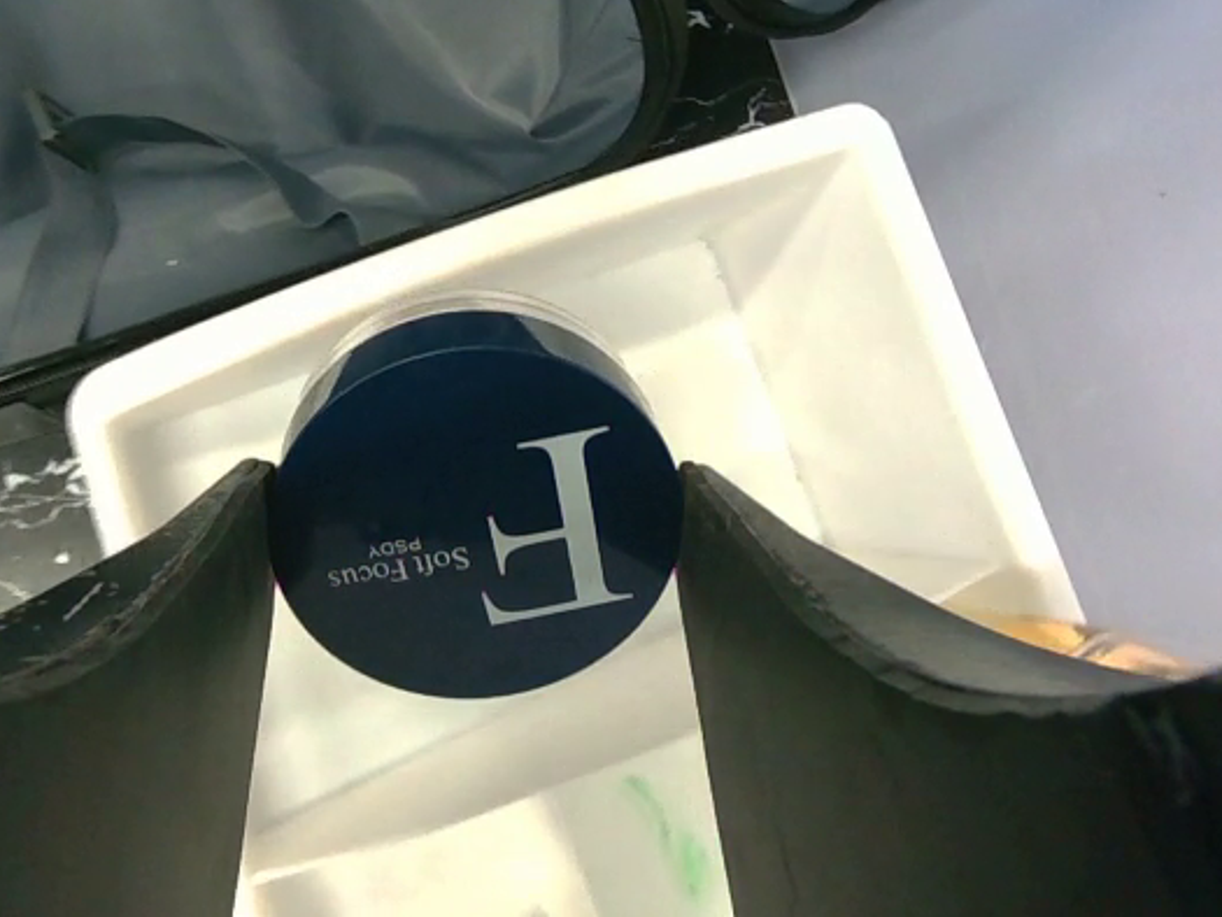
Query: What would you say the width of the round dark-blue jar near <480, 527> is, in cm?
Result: ~6.1 cm
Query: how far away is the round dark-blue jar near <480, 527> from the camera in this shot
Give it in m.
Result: ~0.136 m
